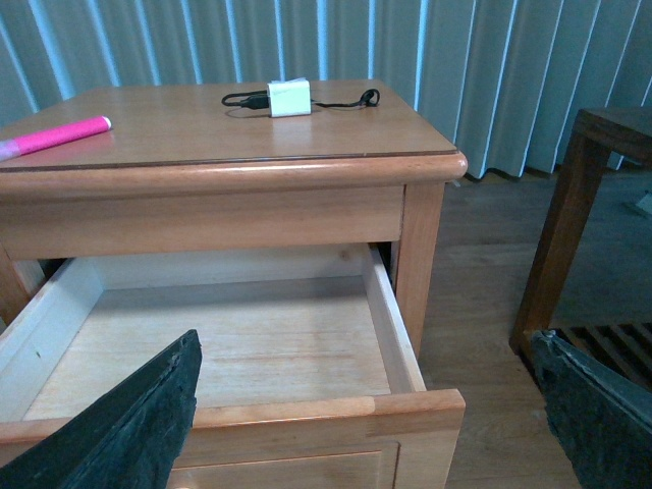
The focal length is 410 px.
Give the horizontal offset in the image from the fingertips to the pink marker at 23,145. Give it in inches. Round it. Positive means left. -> 11
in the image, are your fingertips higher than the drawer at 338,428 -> yes
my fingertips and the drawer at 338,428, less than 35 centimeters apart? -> yes
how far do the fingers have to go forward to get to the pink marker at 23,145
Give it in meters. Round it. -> 0.29
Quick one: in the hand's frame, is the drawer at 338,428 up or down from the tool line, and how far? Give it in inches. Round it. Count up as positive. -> -6
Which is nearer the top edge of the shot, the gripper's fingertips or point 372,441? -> the gripper's fingertips
